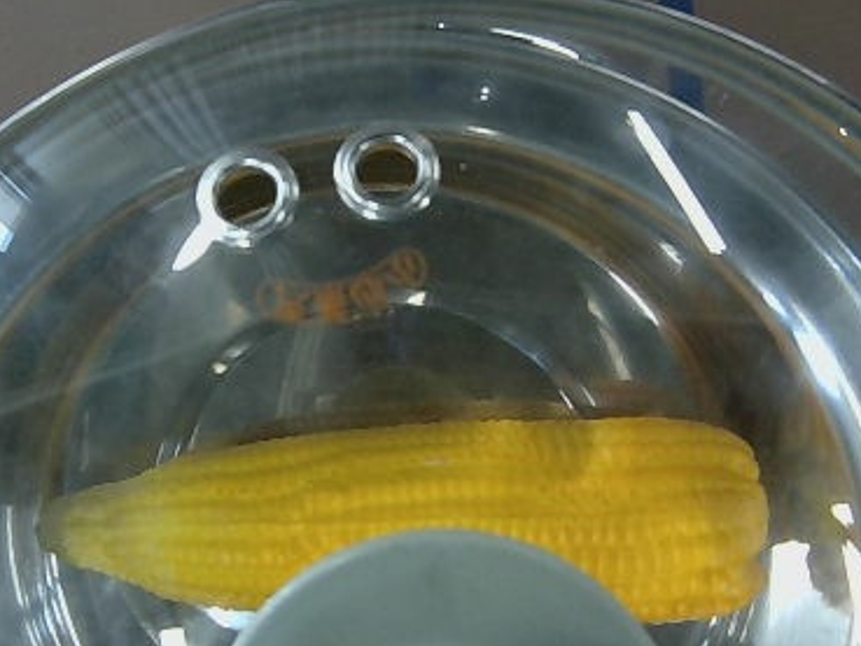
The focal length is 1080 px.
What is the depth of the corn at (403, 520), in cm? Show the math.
Real size ≈ 16.9 cm
Edge pixels: (43, 520), (766, 520)
Apparent size = 766 - 43 = 723 px
Depth = focal length × real size / apparent size = 1080 × 16.9 / 723 = 25.2 cm
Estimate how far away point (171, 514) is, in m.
0.258
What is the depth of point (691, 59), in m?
0.197
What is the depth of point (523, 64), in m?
0.206
